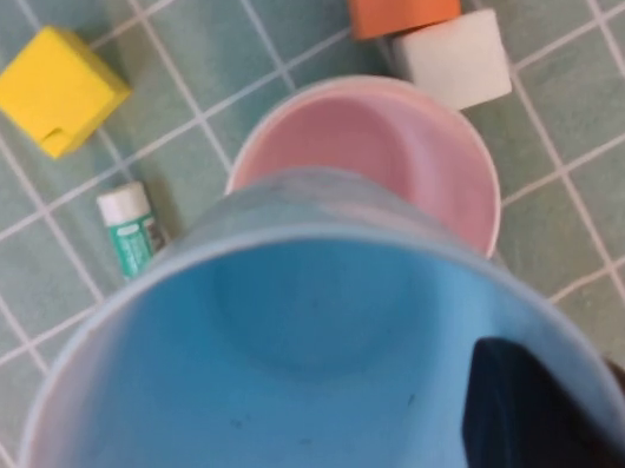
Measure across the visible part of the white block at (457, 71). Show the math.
Real size ≈ 3.2 cm
Opposite edges: (441, 24), (469, 106)
Size in pixels = √((469 - 441)² + (106 - 24)²) = 87 px
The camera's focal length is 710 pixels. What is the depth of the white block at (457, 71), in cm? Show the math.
Depth = focal length · real size / size in pixels = 710 · 3.2 / 87 = 26.1 cm
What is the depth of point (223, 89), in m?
0.30
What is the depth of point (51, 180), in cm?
30.7
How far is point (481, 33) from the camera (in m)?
0.26
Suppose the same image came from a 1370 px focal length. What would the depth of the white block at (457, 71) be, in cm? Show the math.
Depth = focal length · real size / size in pixels = 1370 · 3.2 / 87 = 50.4 cm
